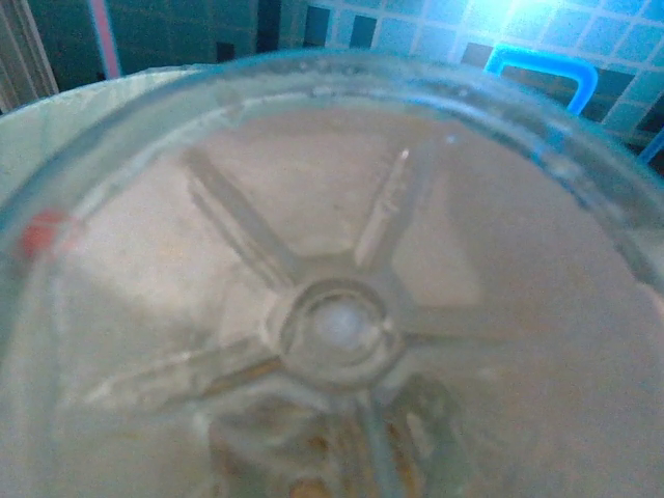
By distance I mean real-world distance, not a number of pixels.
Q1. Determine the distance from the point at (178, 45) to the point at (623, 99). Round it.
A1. Around 45 centimeters

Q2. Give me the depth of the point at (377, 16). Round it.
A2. Around 36 centimeters

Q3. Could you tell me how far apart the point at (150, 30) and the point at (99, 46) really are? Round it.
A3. Around 6 centimeters

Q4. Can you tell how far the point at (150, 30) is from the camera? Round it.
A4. Around 37 centimeters

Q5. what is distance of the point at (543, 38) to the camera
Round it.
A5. Around 37 centimeters

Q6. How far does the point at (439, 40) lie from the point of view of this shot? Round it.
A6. Around 37 centimeters

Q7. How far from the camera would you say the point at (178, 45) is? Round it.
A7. Around 38 centimeters

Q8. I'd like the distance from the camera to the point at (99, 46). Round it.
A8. Around 38 centimeters

